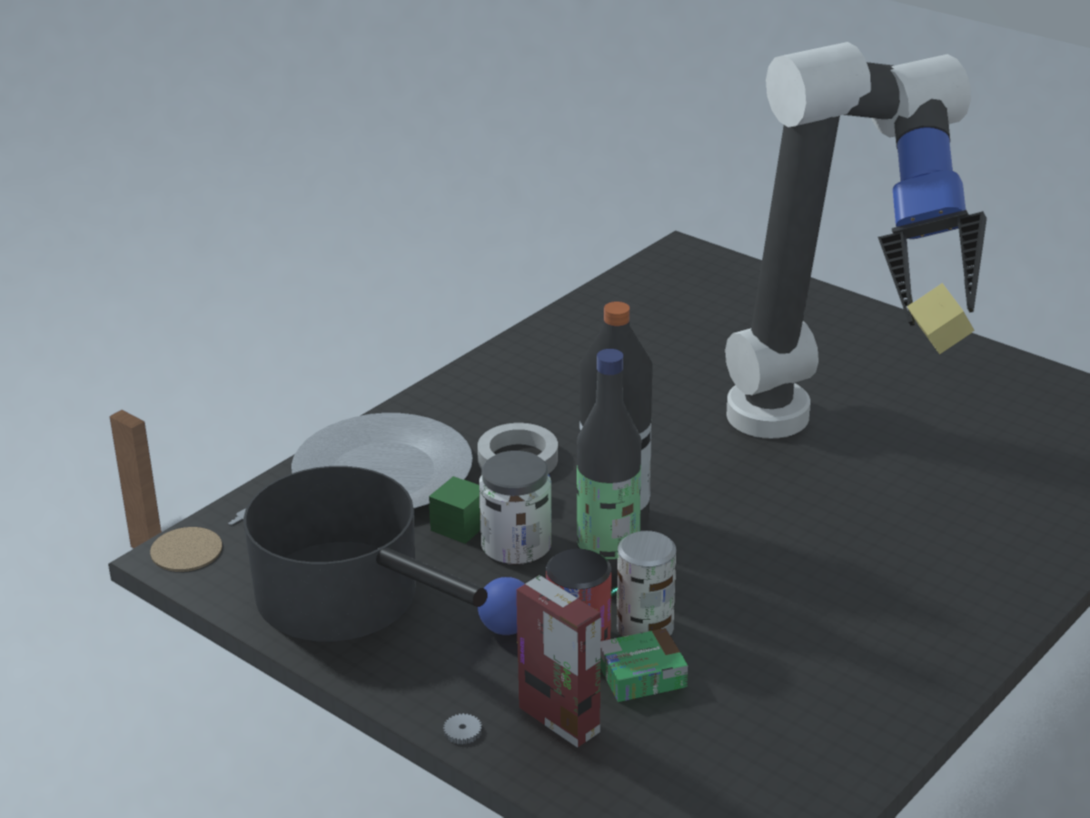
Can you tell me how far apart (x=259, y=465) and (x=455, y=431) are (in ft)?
5.565

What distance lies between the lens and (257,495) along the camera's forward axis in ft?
7.110

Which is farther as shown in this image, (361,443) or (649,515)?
(361,443)

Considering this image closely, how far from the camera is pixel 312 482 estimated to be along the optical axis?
2222 millimetres

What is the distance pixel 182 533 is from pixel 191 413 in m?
2.010

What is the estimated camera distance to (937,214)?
213.6 cm

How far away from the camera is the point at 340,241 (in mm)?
5018

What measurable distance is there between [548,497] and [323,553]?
0.291 m

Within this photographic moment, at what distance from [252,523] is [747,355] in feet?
2.319

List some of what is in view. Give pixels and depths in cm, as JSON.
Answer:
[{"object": "coaster", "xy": [186, 549], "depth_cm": 226.4}, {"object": "bottle", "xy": [608, 467], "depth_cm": 210.7}]

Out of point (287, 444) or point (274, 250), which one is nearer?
point (287, 444)

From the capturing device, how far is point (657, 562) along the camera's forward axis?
2.037 metres

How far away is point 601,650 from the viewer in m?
2.047

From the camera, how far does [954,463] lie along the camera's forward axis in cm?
241.4

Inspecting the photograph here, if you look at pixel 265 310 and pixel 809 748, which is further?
pixel 265 310

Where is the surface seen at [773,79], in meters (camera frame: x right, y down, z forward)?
(0.277, -0.400, 2.198)

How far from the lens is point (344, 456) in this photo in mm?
2438

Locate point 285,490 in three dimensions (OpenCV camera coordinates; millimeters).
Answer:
(-316, 99, 2208)
